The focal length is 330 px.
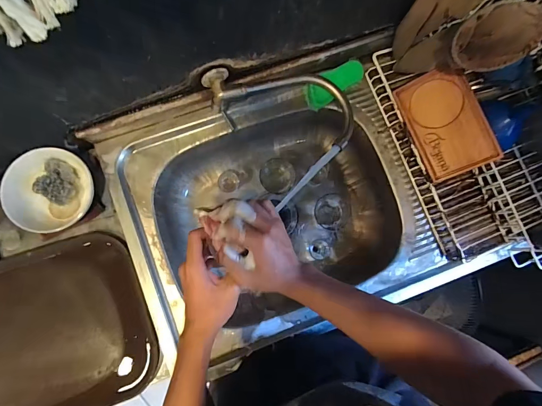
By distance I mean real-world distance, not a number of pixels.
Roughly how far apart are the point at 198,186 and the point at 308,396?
0.49 m

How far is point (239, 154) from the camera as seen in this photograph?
771 mm

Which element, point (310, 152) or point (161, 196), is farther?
point (310, 152)

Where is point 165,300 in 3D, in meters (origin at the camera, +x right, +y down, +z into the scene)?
(-0.197, 0.182, 0.611)

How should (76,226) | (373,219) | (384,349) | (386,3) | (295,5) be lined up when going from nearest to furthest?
(384,349), (295,5), (386,3), (76,226), (373,219)

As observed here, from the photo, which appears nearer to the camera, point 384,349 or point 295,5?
point 384,349

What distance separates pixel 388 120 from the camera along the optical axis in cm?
66.7

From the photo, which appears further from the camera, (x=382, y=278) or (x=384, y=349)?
(x=382, y=278)

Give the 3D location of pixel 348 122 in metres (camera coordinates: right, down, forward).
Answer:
(0.144, -0.150, 0.611)

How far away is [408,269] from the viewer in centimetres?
64.6

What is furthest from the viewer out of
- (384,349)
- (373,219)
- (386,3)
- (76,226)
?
(373,219)

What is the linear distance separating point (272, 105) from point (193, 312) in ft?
1.40

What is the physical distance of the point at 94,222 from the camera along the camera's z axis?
0.63 metres

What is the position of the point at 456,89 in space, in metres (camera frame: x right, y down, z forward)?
(0.336, -0.205, 0.594)

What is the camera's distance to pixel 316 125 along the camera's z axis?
78.0cm

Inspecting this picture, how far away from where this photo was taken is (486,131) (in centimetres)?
58.5

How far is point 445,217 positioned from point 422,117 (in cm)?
19.8

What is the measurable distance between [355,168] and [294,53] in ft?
1.08

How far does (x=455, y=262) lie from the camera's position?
647 mm

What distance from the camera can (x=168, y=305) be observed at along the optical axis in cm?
61.3

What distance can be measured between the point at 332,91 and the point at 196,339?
48.5 cm

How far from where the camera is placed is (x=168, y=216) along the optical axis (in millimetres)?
694

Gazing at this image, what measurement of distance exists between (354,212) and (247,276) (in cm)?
43.1
